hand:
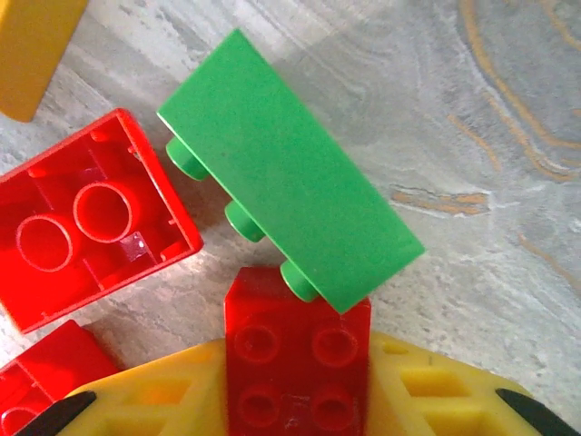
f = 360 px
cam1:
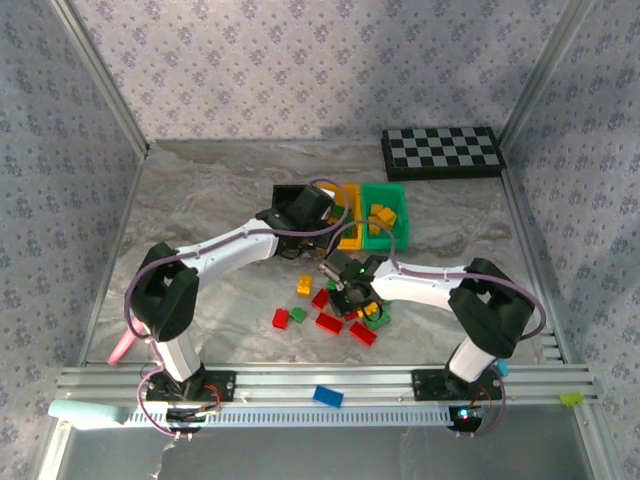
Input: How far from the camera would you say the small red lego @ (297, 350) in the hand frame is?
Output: Roughly 7.6 centimetres
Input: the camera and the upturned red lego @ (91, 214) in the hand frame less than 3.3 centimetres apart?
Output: No
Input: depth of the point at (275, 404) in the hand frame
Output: Roughly 7.6 centimetres
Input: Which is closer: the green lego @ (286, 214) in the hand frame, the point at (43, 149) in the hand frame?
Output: The green lego @ (286, 214) in the hand frame
